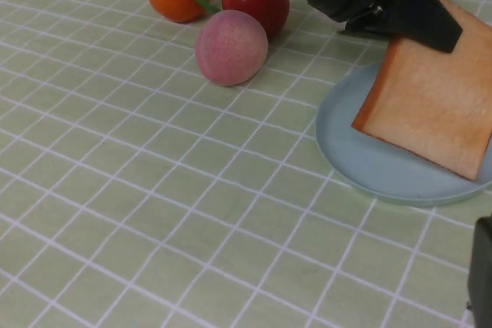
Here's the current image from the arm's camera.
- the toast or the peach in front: The toast
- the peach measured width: 7.5cm
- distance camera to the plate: 47.0cm
